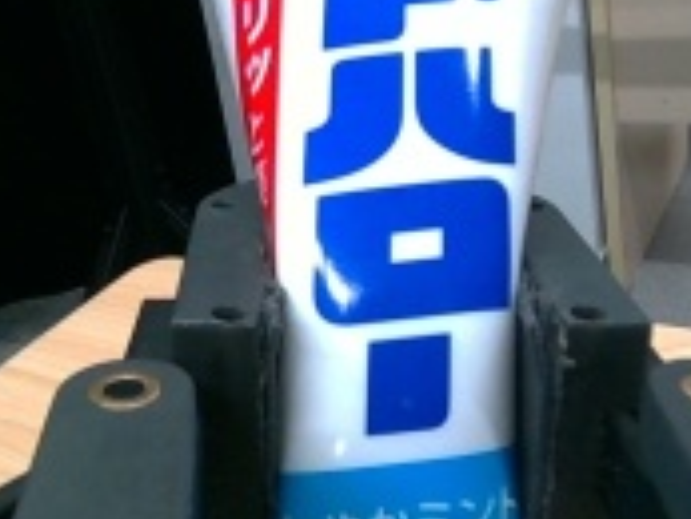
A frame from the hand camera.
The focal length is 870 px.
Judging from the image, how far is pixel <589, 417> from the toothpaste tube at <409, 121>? 0.032 metres.
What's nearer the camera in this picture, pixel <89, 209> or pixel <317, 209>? Pixel <317, 209>.
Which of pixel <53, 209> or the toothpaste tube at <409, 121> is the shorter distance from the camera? The toothpaste tube at <409, 121>.
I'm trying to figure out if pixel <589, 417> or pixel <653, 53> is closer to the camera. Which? Pixel <589, 417>.
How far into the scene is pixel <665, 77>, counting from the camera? 1.322 metres.
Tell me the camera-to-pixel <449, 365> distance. 0.084 metres.
